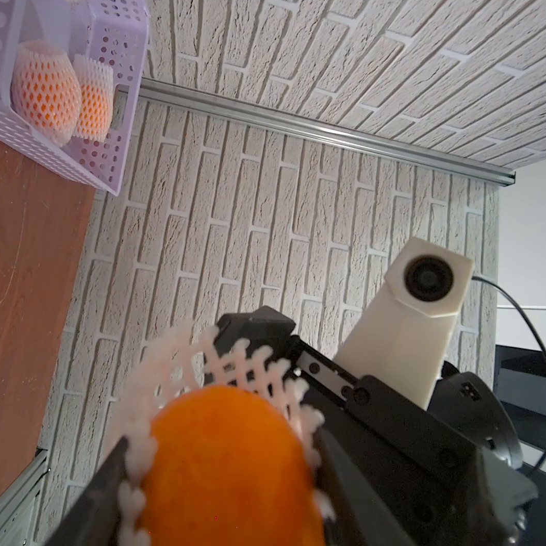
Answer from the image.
In this image, how far are the gripper's fingertips from the orange at (x=230, y=468)?
0.022 m
